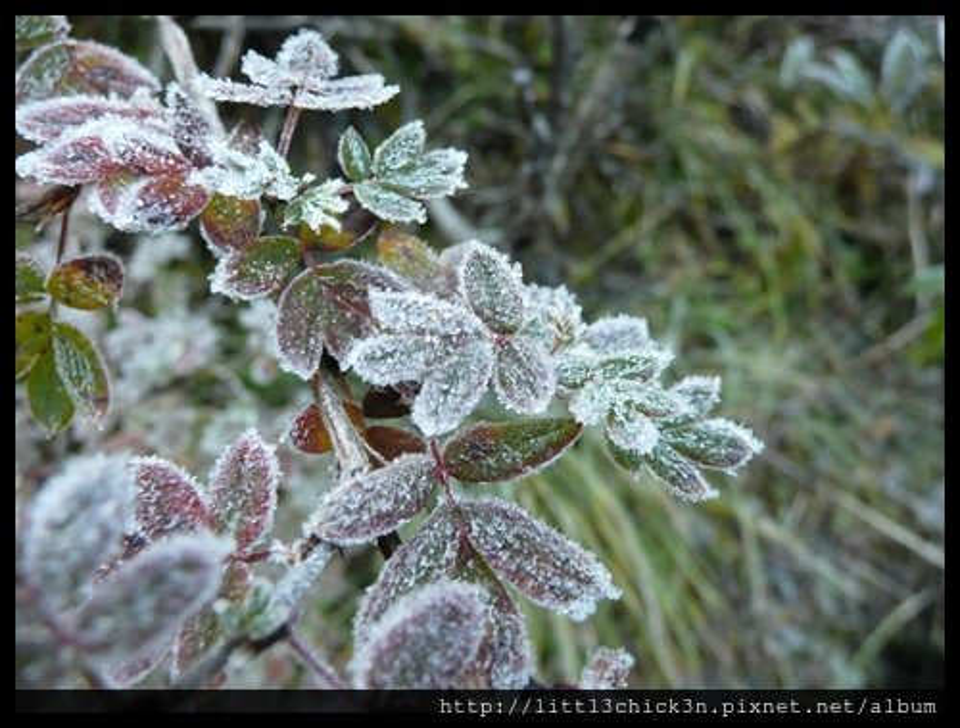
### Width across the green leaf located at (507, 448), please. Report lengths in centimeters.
Approximately 0.9 centimeters.

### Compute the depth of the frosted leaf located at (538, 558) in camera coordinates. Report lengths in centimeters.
Approximately 21.5 centimeters.

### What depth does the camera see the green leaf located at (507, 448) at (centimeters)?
Approximately 22.4 centimeters.

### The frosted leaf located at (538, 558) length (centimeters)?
Approximately 2.8 centimeters.

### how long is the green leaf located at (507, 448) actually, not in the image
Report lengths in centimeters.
Approximately 2.2 centimeters.

